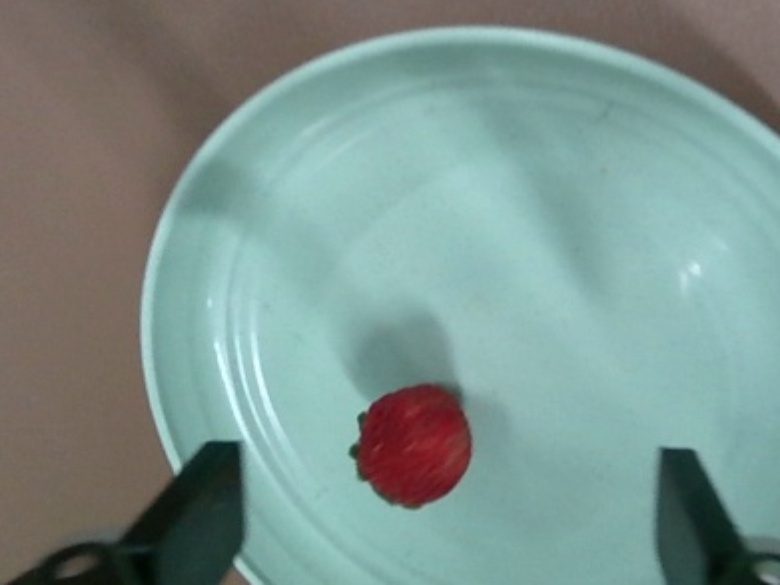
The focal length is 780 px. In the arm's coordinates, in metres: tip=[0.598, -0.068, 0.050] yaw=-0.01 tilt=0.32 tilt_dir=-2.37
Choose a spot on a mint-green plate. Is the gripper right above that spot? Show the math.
Mint-green plate: pixel (529, 220)
Going straight down, the gripper lands at: (506, 370)
Offset right in the image ≈ 0.007 m
Offset up in the image ≈ 0.045 m
Image right, in the arm's axes = (cos(yaw), sin(yaw)) = (cos(-0.01), sin(-0.01)) = (1.000, -0.010)
Image up, in the arm's axes = (-sin(yaw), cos(yaw)) = (0.010, 1.000)
Move = offset right × image right + offset up × image up = 0.007 × (1.000, -0.010) + 0.045 × (0.010, 1.000) = (0.007, 0.045) m
New position = tip + move = (0.598, -0.068) + (0.007, 0.045) = (0.605, -0.023) m
Distance to move = √(0.007² + 0.045²) = 0.046 m
Lined up (within 0.02 m)? 0.046 ≥ 0.02, so no
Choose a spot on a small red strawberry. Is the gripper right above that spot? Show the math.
Small red strawberry: pixel (409, 454)
Going straight down, the gripper lands at: (506, 370)
Offset right in the image ≈ -0.021 m
Offset up in the image ≈ -0.013 m
Image right, in the arm's axes = (cos(yaw), sin(yaw)) = (cos(-0.01), sin(-0.01)) = (1.000, -0.010)
Image up, in the arm's axes = (-sin(yaw), cos(yaw)) = (0.010, 1.000)
Move = offset right × image right + offset up × image up = -0.021 × (1.000, -0.010) + (-0.013) × (0.010, 1.000) = (-0.021, -0.013) m
New position = tip + move = (0.598, -0.068) + (-0.021, -0.013) = (0.577, -0.081) m
Distance to move = √((-0.021)² + (-0.013)²) = 0.025 m
Lined up (within 0.02 m)? 0.025 ≥ 0.02, so no
